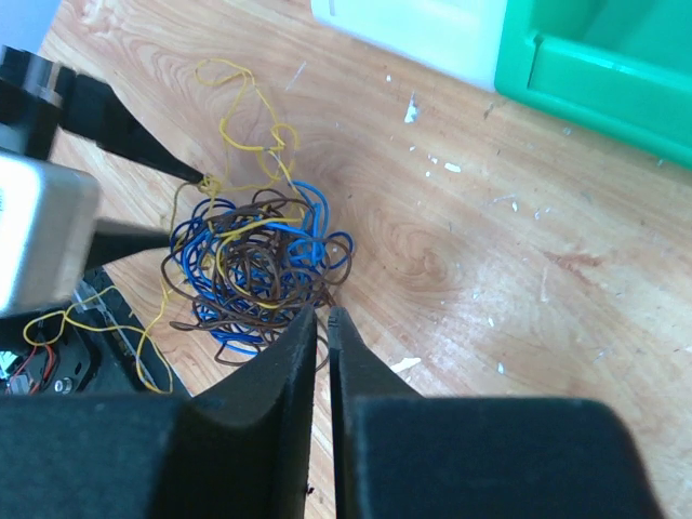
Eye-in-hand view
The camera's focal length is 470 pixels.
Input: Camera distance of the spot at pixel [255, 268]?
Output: 24.5cm
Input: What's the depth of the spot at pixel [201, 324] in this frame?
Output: 27.4cm
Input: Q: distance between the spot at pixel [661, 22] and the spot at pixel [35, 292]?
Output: 25.3cm
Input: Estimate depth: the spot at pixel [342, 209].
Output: 26.8cm
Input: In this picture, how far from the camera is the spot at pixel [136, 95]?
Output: 40.1cm
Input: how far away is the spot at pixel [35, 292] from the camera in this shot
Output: 12.6cm
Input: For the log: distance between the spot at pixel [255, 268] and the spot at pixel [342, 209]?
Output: 6.1cm
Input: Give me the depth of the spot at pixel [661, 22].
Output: 19.4cm
